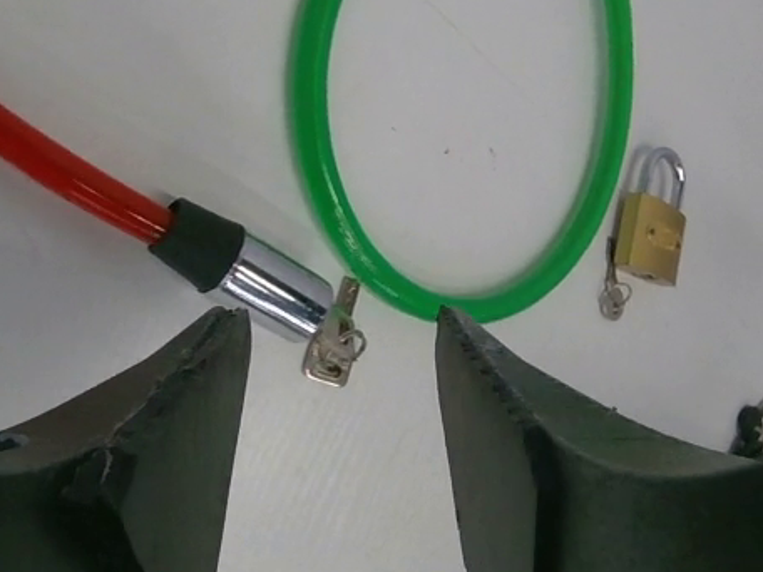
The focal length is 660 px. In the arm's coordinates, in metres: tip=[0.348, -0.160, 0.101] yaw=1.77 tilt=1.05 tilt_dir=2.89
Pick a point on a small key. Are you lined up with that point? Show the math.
Small key: pixel (335, 350)
Going straight down, the gripper lands at: (191, 301)
Offset right in the image ≈ 0.054 m
Offset up in the image ≈ -0.019 m
Image right, in the arm's axes = (cos(yaw), sin(yaw)) = (cos(1.77), sin(1.77)) = (-0.198, 0.980)
Image up, in the arm's axes = (-sin(yaw), cos(yaw)) = (-0.980, -0.198)
Move = offset right × image right + offset up × image up = 0.054 × (-0.198, 0.980) + (-0.019) × (-0.980, -0.198) = (0.008, 0.057) m
Target = tip + move = (0.348, -0.160) + (0.008, 0.057) = (0.356, -0.103) m
Distance to move = √(0.008² + 0.057²) = 0.058 m
Lined up (within 0.02 m)? 0.058 ≥ 0.02, so no
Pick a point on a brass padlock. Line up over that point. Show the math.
Brass padlock: pixel (651, 240)
Going straight down, the gripper lands at: (191, 301)
Offset right in the image ≈ 0.243 m
Offset up in the image ≈ 0.024 m
Image right, in the arm's axes = (cos(yaw), sin(yaw)) = (cos(1.77), sin(1.77)) = (-0.198, 0.980)
Image up, in the arm's axes = (-sin(yaw), cos(yaw)) = (-0.980, -0.198)
Move = offset right × image right + offset up × image up = 0.243 × (-0.198, 0.980) + 0.024 × (-0.980, -0.198) = (-0.072, 0.233) m
Target = tip + move = (0.348, -0.160) + (-0.072, 0.233) = (0.276, 0.073) m
Distance to move = √((-0.072)² + 0.233²) = 0.244 m
Lined up before the move (within 0.02 m)? 0.244 ≥ 0.02, so no
